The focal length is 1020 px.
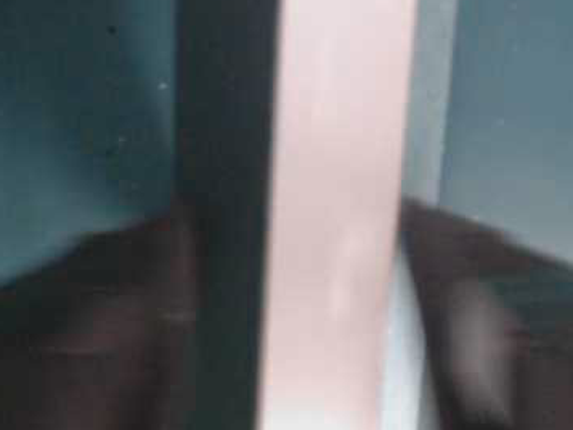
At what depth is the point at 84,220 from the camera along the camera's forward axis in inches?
6.56

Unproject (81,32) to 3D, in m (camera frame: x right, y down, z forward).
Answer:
(-0.032, -0.028, 0.159)

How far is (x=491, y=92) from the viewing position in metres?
0.17

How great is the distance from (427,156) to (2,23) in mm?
71

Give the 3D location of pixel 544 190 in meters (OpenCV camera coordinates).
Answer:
(0.043, -0.004, 0.169)

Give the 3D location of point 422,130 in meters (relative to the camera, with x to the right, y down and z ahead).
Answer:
(0.022, -0.014, 0.166)

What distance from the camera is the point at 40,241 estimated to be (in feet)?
0.55

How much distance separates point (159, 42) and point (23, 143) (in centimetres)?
2.7

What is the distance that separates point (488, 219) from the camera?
17.0 cm

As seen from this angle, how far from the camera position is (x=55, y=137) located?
163mm

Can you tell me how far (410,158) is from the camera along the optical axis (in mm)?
167

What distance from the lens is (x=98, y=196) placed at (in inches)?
6.53

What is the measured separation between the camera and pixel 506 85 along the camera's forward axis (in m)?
0.17

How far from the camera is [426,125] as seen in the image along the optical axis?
0.17 meters
